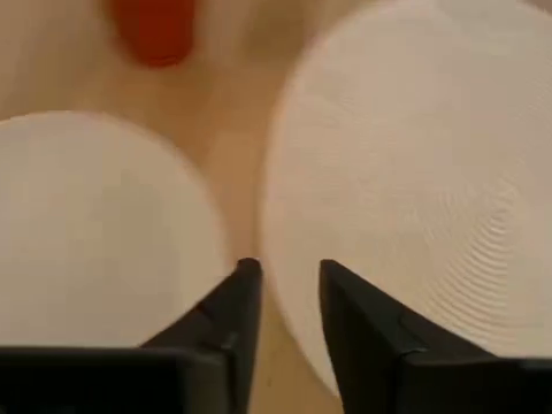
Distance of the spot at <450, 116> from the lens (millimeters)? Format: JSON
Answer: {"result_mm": 295}
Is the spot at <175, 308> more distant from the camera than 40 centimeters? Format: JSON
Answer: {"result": false}
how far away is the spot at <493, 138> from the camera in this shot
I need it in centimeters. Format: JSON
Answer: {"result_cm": 30}
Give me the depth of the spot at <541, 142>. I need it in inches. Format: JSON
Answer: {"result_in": 12}
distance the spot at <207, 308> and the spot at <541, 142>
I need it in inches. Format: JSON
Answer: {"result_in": 13}
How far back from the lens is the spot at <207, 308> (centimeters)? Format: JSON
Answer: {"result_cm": 7}
